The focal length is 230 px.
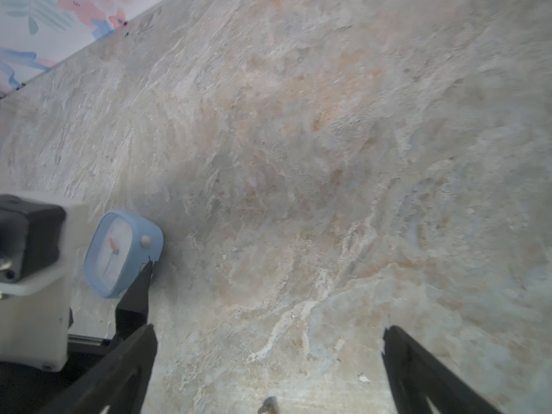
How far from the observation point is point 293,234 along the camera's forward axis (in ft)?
0.821

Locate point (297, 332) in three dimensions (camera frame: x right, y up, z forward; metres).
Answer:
(0.021, -0.116, 0.230)

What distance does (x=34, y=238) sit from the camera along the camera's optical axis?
0.109 meters

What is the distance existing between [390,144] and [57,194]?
0.531 m

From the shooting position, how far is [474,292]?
0.192m

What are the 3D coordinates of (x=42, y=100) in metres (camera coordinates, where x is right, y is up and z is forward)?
(-0.495, 0.210, 0.484)

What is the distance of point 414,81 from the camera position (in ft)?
0.780

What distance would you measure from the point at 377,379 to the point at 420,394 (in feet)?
0.500

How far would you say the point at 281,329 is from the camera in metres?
0.235

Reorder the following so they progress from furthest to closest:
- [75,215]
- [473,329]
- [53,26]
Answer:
1. [53,26]
2. [473,329]
3. [75,215]

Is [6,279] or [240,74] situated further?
[240,74]

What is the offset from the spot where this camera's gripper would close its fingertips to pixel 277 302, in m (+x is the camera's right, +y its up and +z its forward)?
(0.002, -0.042, 0.146)

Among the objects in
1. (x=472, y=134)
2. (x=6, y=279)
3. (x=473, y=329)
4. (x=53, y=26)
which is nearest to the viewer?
(x=6, y=279)

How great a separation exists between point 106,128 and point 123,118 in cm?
4.0

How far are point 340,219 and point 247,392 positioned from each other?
0.188m

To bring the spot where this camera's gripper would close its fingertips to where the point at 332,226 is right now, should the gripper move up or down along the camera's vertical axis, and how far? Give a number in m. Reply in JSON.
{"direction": "up", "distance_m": 0.032}

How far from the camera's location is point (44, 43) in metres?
0.476

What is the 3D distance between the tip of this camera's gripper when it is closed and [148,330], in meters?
0.050

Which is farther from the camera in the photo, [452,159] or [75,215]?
[452,159]

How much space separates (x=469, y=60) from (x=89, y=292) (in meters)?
0.530

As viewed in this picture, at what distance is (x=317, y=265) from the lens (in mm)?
236

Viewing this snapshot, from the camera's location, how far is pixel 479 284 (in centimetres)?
19.2

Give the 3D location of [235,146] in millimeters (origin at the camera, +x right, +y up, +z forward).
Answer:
(-52, 72, 295)

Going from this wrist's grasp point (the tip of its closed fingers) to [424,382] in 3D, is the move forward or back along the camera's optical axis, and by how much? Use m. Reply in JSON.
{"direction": "back", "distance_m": 0.024}

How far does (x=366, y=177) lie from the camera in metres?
0.236

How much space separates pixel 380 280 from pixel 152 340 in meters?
0.192

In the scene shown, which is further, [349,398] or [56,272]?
[349,398]
